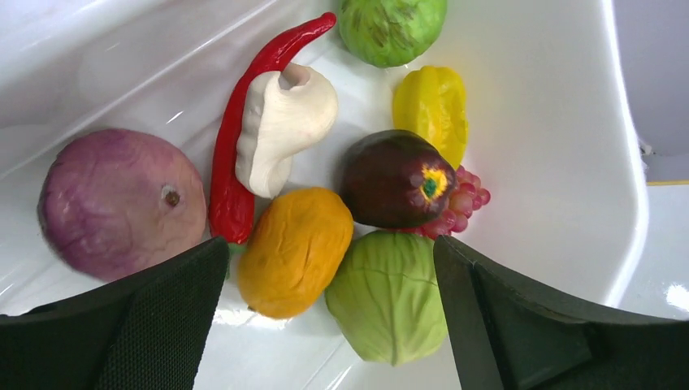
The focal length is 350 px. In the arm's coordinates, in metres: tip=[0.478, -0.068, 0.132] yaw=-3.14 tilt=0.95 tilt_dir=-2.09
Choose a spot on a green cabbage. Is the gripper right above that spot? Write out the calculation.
Green cabbage: pixel (383, 304)
Where the gripper would land: (262, 221)
Error right in the picture ≈ 0.064 m
Error up in the picture ≈ -0.053 m
Picture right, in the arm's axes = (cos(yaw), sin(yaw)) = (cos(-3.14), sin(-3.14)) = (-1.000, -0.002)
Picture up, in the arm's axes = (-sin(yaw), cos(yaw)) = (0.002, -1.000)
Move = error right × picture right + error up × picture up = 0.064 × (-1.000, -0.002) + (-0.053) × (0.002, -1.000) = (-0.064, 0.053) m
Target = tip + move = (0.478, -0.068) + (-0.064, 0.053) = (0.414, -0.015) m
Distance to move = √((-0.064)² + 0.053²) = 0.083 m
Lined up (within 0.02 m)? 0.083 ≥ 0.02, so no
